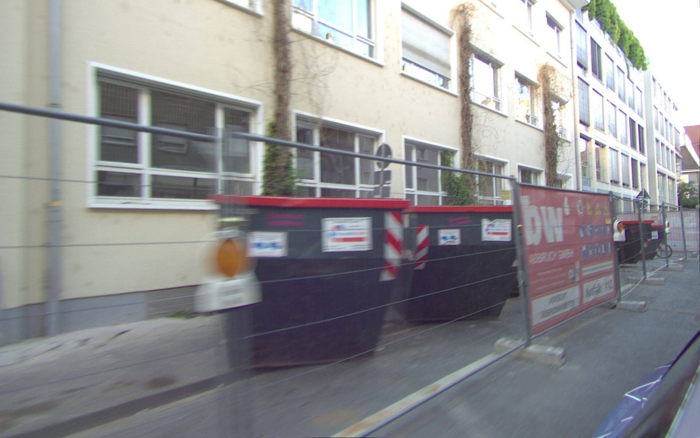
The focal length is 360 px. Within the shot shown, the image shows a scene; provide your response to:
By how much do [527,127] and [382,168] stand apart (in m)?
10.1

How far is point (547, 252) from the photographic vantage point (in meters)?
4.58

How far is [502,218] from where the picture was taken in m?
5.21

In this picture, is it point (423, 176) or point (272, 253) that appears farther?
point (423, 176)

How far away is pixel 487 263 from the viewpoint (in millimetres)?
5370

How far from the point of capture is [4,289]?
15.2ft

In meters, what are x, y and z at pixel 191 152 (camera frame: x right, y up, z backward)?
(-4.70, 1.84, -11.03)

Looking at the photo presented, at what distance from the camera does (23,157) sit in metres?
4.91

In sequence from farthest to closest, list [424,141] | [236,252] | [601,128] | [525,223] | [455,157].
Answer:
[601,128]
[455,157]
[424,141]
[525,223]
[236,252]

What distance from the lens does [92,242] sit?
548 cm

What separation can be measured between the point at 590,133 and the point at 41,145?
81.6 ft

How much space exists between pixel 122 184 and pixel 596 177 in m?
24.7

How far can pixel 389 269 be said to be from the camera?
6980mm

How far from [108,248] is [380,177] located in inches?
229

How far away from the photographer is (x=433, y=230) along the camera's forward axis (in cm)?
511

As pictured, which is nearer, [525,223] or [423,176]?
[525,223]

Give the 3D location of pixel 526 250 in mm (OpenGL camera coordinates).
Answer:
(2097, -398, -4184)

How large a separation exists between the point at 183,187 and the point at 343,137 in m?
5.31

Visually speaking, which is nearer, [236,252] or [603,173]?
[236,252]

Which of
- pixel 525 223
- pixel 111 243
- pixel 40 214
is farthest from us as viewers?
pixel 111 243

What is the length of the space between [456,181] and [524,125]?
6.06 metres

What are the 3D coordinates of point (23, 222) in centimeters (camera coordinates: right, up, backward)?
(-435, -10, -489)

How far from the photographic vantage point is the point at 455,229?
203 inches
